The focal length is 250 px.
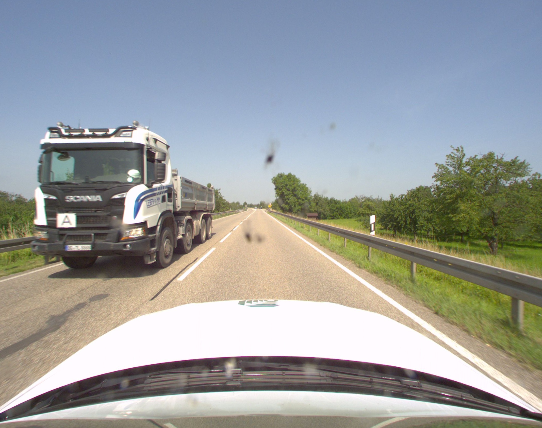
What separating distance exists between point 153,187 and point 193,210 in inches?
142

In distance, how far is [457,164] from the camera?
24680 mm

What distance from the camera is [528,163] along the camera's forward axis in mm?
22477

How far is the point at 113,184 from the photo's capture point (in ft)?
25.3

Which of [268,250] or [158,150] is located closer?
[158,150]

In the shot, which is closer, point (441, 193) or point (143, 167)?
point (143, 167)

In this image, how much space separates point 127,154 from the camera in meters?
5.93

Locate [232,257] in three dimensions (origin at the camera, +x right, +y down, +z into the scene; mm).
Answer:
(-1214, 1313, 7482)

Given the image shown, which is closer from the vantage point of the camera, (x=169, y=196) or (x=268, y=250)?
(x=169, y=196)

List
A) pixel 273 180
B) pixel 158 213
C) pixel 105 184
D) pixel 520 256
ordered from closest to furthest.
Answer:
pixel 158 213
pixel 105 184
pixel 520 256
pixel 273 180

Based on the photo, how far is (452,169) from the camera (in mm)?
24894

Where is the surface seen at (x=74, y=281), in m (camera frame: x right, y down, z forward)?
(-4.27, 1.45, 5.07)

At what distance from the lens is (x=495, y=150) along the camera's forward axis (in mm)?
24594

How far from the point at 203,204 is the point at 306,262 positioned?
19.1ft

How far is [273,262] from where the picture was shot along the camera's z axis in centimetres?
687

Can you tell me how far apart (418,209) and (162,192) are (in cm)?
3487

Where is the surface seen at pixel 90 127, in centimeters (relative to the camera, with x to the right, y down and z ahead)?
(-411, -193, 526)

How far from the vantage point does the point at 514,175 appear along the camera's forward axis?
23.7 m

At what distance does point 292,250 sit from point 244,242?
105 inches

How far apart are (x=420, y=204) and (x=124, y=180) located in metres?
35.1

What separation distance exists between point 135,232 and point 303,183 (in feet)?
178

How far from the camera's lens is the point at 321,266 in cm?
642

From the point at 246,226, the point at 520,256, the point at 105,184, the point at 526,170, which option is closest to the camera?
the point at 105,184
